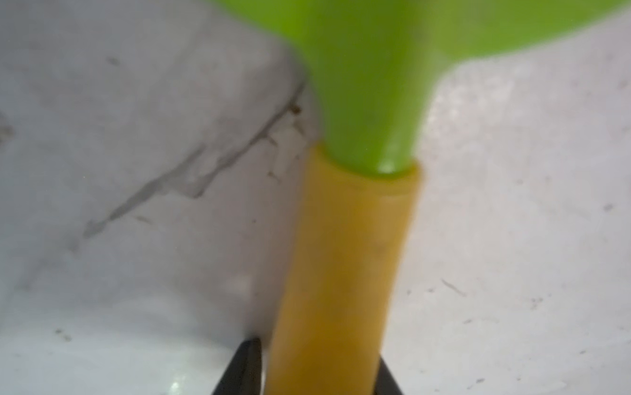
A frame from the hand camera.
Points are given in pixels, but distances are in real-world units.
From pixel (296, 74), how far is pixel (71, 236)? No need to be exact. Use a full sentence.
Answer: Taking depth into account, pixel (296, 74) and pixel (71, 236) are 54 millimeters apart.
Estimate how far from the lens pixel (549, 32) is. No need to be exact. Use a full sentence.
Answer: From the viewpoint of this photo, pixel (549, 32) is 45 millimeters away.
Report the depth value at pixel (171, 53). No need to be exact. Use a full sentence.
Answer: The distance from the camera to pixel (171, 53) comes out to 42 millimeters.
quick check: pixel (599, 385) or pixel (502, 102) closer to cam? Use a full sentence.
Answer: Comparing pixel (599, 385) and pixel (502, 102), the smaller distance from the camera belongs to pixel (502, 102).
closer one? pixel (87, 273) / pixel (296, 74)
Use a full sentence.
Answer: Between pixel (87, 273) and pixel (296, 74), the one more in the foreground is pixel (296, 74).
